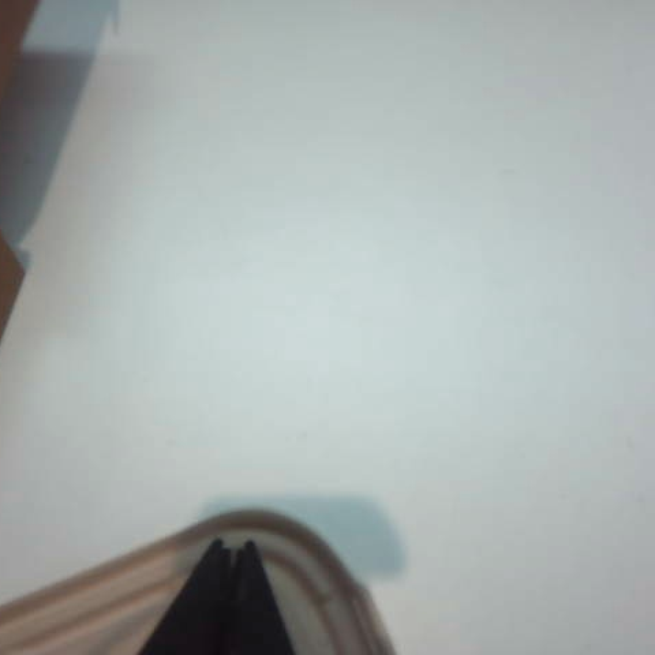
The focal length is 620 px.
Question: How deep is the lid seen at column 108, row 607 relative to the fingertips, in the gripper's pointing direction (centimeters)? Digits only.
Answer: 8.8

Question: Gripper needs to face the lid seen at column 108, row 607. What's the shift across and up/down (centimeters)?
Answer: 6.6 to the left and 14.2 down

